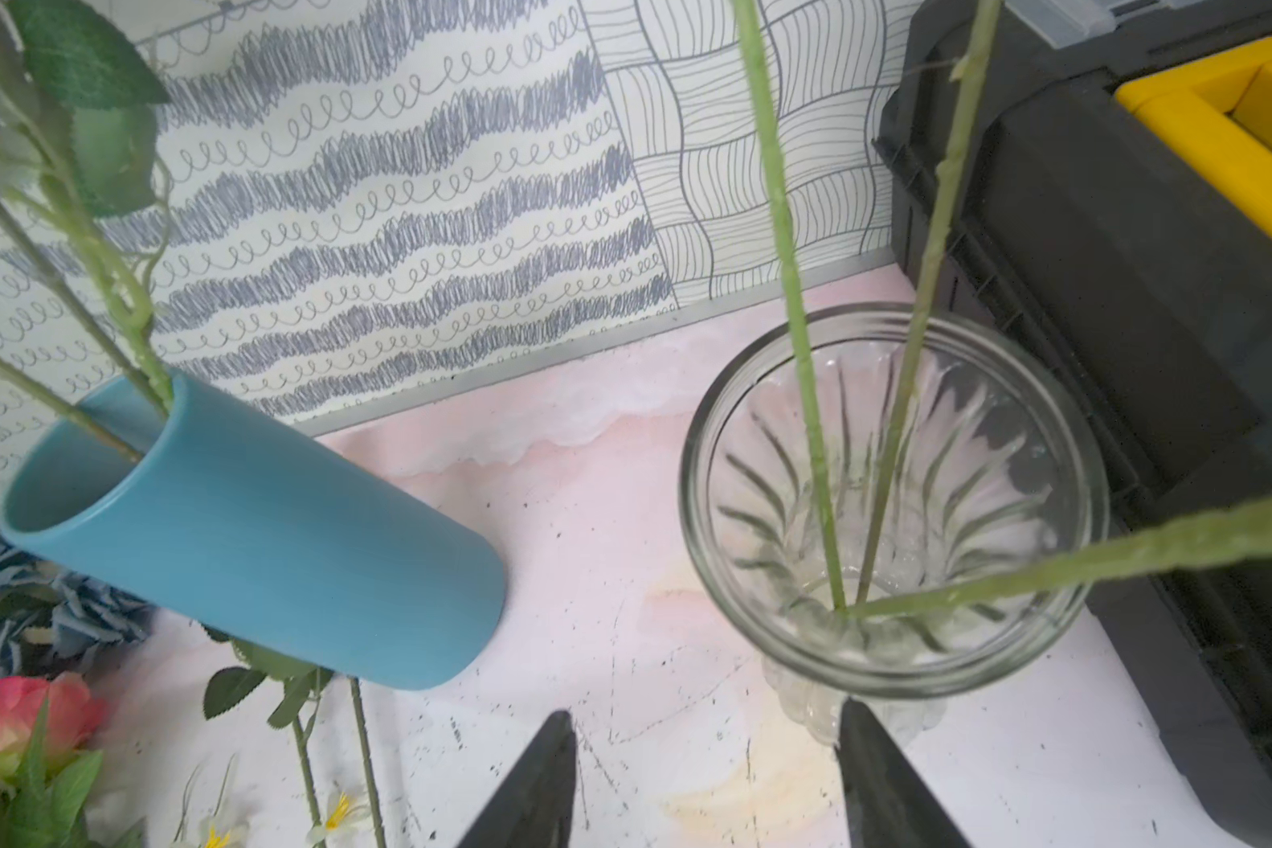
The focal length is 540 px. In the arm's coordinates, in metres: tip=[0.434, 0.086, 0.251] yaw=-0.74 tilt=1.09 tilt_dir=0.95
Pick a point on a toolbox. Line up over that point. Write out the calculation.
Toolbox: at (1189, 289)
Spot straight below the gripper: (797, 802)
Offset right in the image ≈ 0.158 m
Offset up in the image ≈ 0.131 m
Image right, in the arm's axes = (cos(yaw), sin(yaw)) = (cos(-0.74), sin(-0.74)) = (0.738, -0.674)
Image up, in the arm's axes = (-sin(yaw), cos(yaw)) = (0.674, 0.738)
Move = offset right × image right + offset up × image up = 0.158 × (0.738, -0.674) + 0.131 × (0.674, 0.738) = (0.205, -0.010) m
New position = tip + move = (0.434, 0.086) + (0.205, -0.010) = (0.639, 0.076) m
Distance to move = √(0.205² + (-0.010)²) = 0.205 m
Already lined up (within 0.02 m)? 0.205 ≥ 0.02, so no
